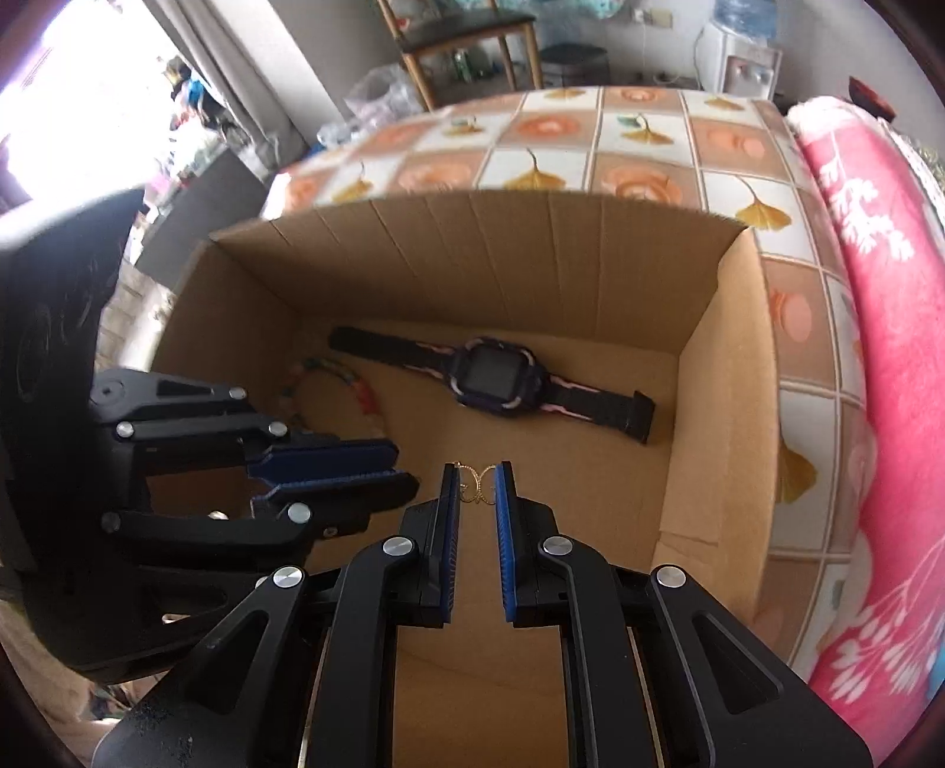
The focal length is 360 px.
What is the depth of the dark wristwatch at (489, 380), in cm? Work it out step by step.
Real size: about 4.0 cm
Edge pixels: (482, 409), (501, 340)
Apparent size = sqrt((501 - 482)^2 + (409 - 340)^2) = 72 px
Depth = focal length * real size / apparent size = 360 * 4.0 / 72 = 20.0 cm
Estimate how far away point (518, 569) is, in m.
0.073
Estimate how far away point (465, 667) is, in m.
0.164
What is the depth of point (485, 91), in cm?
111.2
